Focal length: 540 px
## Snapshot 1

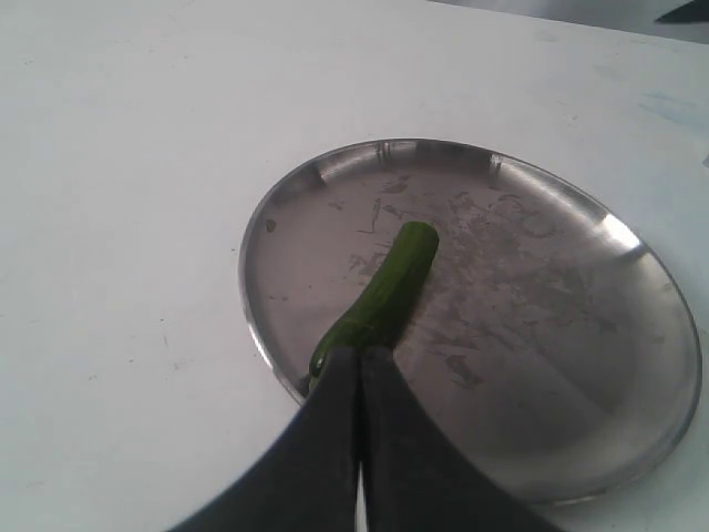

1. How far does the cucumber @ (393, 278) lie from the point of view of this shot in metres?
0.29
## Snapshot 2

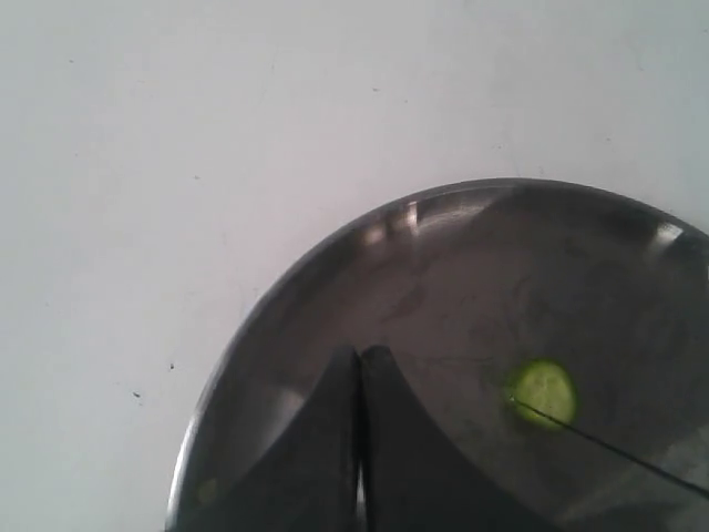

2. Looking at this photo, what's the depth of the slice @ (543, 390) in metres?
0.21
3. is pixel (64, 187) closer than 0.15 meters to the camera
No
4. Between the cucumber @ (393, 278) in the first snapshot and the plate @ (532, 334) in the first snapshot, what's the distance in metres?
0.08
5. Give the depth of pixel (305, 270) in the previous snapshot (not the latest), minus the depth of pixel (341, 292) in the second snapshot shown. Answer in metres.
0.08
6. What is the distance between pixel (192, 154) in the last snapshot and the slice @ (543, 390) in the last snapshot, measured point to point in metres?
0.18
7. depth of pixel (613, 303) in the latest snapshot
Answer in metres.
0.22
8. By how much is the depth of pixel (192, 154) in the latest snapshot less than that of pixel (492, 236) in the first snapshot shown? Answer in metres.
0.11
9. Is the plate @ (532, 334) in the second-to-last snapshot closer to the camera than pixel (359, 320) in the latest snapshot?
No
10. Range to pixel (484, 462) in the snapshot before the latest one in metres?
0.24
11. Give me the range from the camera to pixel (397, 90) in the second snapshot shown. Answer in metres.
0.26
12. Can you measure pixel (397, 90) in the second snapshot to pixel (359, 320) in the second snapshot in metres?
0.12
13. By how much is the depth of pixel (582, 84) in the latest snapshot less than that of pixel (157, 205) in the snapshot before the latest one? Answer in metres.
0.05
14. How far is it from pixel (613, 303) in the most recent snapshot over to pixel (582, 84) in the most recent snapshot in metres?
0.11
